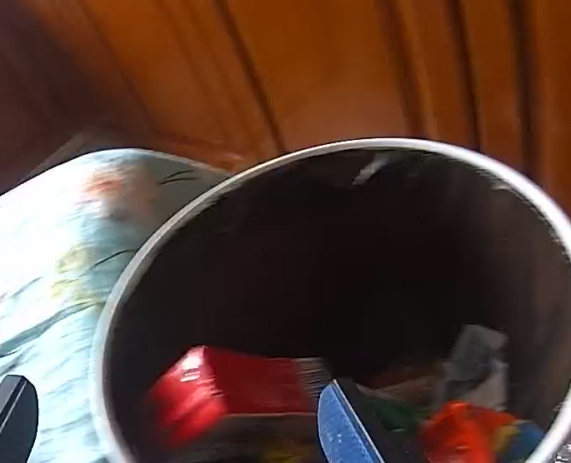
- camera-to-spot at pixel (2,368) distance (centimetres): 24.8
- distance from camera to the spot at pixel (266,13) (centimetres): 65.8
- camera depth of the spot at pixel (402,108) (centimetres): 62.6
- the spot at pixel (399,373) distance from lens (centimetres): 28.5
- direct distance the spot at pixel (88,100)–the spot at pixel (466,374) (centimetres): 132.2
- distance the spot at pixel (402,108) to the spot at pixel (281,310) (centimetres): 42.8
